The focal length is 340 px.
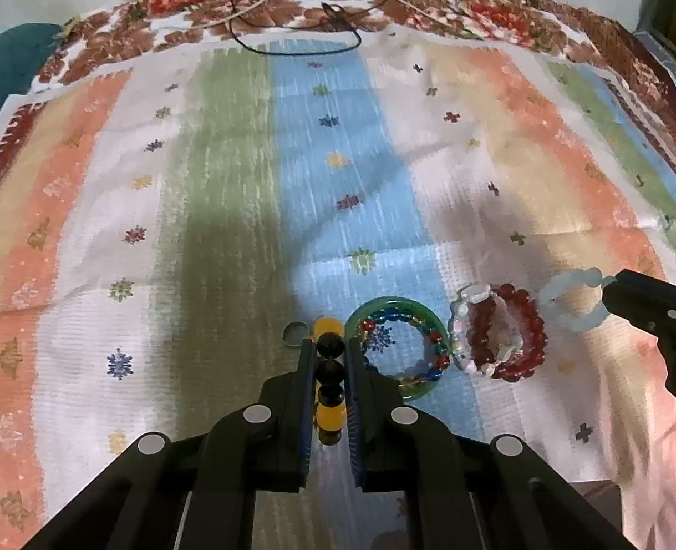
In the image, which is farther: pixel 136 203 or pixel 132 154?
pixel 132 154

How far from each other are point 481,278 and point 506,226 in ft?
0.21

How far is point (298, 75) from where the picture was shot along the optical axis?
1.216 feet

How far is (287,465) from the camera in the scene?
63 mm

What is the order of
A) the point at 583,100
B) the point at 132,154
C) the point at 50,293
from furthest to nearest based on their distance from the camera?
1. the point at 583,100
2. the point at 132,154
3. the point at 50,293

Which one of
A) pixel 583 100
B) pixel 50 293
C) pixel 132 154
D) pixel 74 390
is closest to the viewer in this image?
pixel 74 390

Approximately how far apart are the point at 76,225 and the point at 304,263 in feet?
0.75

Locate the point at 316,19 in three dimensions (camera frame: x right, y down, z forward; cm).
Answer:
(-3.3, -43.9, 46.5)

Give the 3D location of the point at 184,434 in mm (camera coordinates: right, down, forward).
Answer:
(-97, 103, 185)

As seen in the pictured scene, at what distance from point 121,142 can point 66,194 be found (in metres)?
0.09

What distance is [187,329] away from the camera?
0.22m

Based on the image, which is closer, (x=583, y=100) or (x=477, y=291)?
(x=477, y=291)

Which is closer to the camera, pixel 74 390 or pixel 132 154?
pixel 74 390

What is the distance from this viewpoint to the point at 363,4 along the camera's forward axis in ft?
1.59

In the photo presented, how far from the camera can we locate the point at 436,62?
40.5 centimetres

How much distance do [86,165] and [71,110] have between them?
0.17 m

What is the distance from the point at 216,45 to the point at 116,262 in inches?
15.30

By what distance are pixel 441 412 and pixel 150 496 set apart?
195 millimetres

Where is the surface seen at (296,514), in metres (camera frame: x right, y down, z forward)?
(-0.024, 0.144, 0.167)

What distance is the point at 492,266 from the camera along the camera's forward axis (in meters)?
0.26

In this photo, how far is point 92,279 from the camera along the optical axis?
0.751ft

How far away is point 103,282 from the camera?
229 mm

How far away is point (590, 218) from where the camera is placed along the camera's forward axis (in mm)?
289
